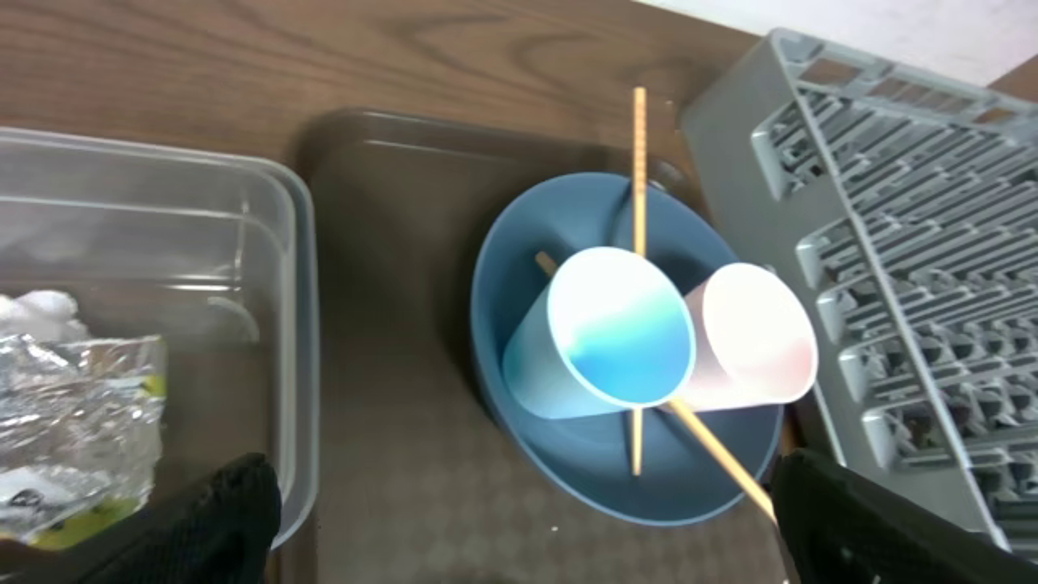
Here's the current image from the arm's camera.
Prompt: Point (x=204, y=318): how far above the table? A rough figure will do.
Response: 0.00m

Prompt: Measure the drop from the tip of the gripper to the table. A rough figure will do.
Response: 0.18m

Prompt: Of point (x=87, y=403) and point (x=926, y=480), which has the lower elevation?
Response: point (x=87, y=403)

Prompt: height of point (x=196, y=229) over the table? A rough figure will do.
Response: 0.05m

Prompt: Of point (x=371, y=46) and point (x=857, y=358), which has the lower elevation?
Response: point (x=371, y=46)

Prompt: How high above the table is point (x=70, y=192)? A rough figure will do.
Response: 0.07m

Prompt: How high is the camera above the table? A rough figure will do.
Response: 0.27m

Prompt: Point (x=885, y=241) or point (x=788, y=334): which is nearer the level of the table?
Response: point (x=885, y=241)

